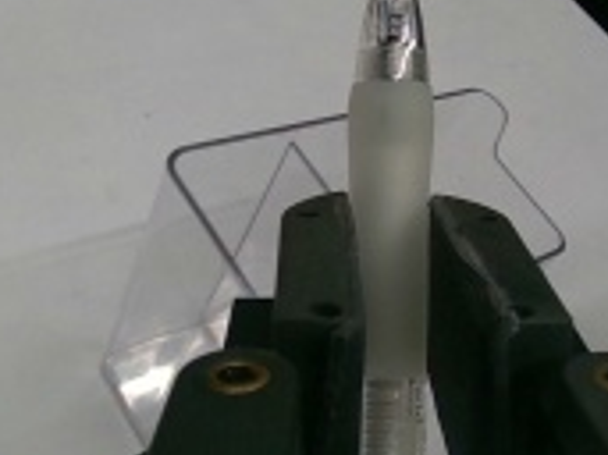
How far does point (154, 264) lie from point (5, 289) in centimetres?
8.3

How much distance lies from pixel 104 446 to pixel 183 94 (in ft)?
0.570

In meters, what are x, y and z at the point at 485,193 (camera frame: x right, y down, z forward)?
(0.063, -0.012, 0.267)

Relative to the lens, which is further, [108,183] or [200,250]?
[108,183]

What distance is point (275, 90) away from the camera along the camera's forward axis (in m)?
0.385

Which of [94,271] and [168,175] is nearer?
[168,175]

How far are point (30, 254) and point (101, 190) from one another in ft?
0.137

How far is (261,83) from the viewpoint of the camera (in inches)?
15.09

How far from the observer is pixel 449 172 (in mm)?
272

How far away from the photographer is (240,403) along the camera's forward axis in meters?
0.069

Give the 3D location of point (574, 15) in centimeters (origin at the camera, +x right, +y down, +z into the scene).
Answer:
(20.2, -15.8, 57.2)

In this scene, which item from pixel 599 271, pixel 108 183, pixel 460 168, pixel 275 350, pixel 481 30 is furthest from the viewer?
pixel 481 30

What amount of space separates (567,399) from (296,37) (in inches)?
14.53

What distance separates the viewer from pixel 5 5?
1.165 ft

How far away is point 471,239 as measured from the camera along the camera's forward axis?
3.79 inches

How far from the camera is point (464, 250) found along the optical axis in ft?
0.308

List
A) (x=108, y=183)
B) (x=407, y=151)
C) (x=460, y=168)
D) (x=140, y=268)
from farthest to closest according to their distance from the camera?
(x=108, y=183)
(x=460, y=168)
(x=140, y=268)
(x=407, y=151)

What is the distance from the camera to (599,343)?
0.358 meters

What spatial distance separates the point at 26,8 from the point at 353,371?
1.076ft

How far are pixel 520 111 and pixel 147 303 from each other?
30.6 centimetres

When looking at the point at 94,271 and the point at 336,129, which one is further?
the point at 94,271

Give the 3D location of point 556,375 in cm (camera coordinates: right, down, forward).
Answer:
(2.5, 1.5, 7.5)

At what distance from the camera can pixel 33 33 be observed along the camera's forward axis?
34.9 cm
